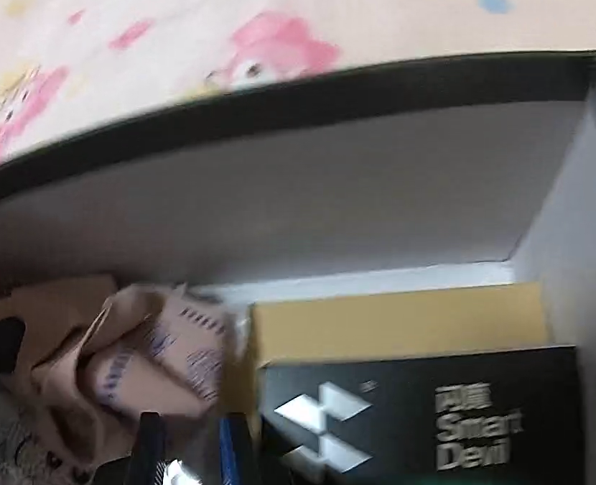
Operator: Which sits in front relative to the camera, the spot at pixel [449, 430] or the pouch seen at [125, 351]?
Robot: The spot at pixel [449, 430] is the nearer one.
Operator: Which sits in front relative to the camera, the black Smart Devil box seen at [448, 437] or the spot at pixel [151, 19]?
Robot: The black Smart Devil box seen at [448, 437] is the nearer one.
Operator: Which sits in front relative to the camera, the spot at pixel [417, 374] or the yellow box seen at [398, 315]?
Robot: The spot at pixel [417, 374] is the nearer one.
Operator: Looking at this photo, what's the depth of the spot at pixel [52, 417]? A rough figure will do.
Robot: It's roughly 13 cm from the lens.
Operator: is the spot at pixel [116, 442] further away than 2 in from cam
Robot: yep
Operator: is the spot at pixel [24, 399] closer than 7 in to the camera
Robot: yep
